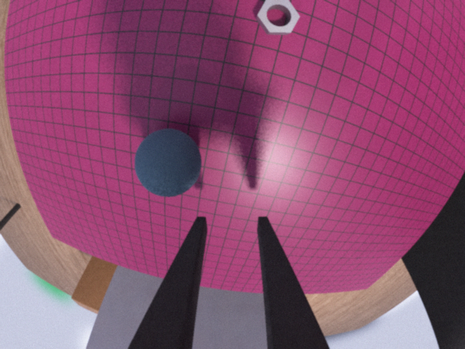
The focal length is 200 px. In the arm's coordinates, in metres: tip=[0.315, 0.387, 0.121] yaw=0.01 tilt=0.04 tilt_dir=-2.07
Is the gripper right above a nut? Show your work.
Nut: at (281, 7)
Where the gripper would land: (233, 197)
Offset right in the image ≈ 0.027 m
Offset up in the image ≈ 0.127 m
Image right, in the arm's axes = (cos(yaw), sin(yaw)) = (cos(0.01), sin(0.01)) = (1.000, 0.010)
Image up, in the arm's axes = (-sin(yaw), cos(yaw)) = (-0.010, 1.000)
Move = offset right × image right + offset up × image up = 0.027 × (1.000, 0.010) + 0.127 × (-0.010, 1.000) = (0.026, 0.127) m
Target = tip + move = (0.315, 0.387) + (0.026, 0.127) = (0.341, 0.514) m
Length of the move = √(0.026² + 0.127²) = 0.130 m
Lined up (within 0.02 m)? 0.130 ≥ 0.02, so no
